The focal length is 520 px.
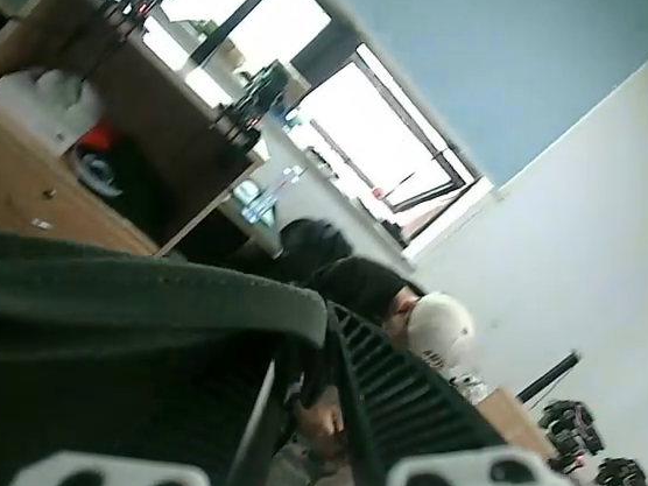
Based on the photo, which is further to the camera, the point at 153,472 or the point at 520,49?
the point at 520,49

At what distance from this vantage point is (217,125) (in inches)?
50.29

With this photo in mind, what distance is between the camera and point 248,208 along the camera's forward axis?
190.2 cm

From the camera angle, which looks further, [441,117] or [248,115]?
[441,117]

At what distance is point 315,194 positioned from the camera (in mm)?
2267

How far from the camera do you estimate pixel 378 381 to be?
0.10 m

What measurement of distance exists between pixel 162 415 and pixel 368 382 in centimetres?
3.8

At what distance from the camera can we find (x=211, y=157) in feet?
4.56

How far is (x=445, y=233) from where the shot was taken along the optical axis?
224.6 cm

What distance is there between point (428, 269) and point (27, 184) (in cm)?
157.6

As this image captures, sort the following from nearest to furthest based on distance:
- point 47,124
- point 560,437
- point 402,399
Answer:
point 402,399
point 47,124
point 560,437

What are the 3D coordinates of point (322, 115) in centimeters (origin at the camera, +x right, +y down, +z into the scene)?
(-0.7, -54.2, 223.6)

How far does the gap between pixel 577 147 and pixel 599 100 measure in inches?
7.58

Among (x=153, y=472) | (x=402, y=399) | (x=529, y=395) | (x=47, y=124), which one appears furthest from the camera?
(x=529, y=395)

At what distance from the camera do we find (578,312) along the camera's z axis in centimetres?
220.3

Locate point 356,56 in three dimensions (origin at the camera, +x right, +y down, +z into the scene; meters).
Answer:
(0.130, -0.755, 2.117)

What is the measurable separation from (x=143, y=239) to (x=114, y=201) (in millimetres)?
128

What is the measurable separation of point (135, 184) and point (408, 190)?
4.139 feet

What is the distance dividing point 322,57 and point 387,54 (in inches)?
10.97

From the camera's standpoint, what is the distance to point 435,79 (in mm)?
2018

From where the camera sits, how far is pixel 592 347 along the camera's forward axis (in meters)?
2.20

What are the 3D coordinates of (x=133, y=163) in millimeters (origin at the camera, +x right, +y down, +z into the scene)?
(-511, -213, 1439)

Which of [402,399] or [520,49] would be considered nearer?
[402,399]
